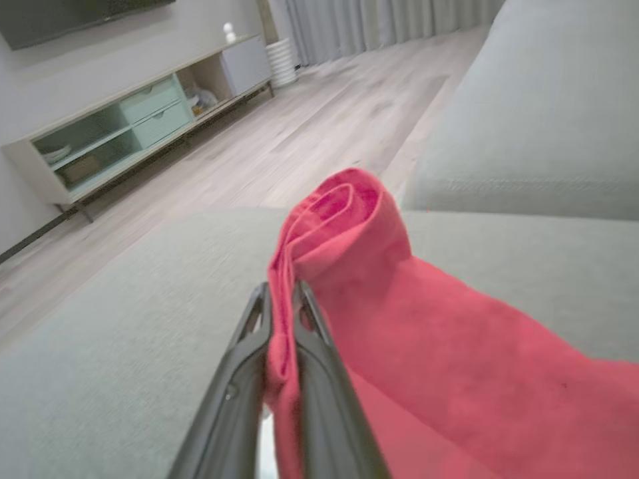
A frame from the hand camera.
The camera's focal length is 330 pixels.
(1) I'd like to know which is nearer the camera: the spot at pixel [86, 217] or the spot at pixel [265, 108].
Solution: the spot at pixel [86, 217]
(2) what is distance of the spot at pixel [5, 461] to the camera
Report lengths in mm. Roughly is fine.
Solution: roughly 217 millimeters
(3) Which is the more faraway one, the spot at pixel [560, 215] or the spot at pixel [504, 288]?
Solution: the spot at pixel [560, 215]
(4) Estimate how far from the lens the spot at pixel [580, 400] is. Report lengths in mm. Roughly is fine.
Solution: roughly 147 millimeters
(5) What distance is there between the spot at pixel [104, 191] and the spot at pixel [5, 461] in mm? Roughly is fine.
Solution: roughly 2243 millimeters
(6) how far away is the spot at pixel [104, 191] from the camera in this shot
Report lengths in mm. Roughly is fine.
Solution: roughly 2058 millimeters
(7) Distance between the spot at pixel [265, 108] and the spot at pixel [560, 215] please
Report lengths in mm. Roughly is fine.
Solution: roughly 2591 millimeters
